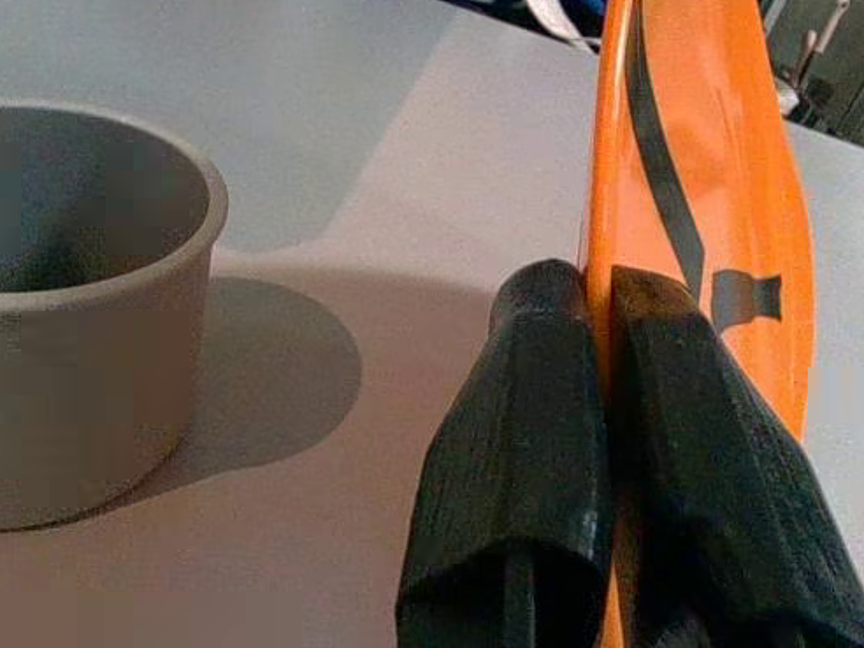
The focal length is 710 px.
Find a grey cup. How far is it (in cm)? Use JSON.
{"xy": [69, 299], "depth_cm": 14.1}
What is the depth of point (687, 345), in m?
0.07
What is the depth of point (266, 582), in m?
0.18
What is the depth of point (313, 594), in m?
0.18
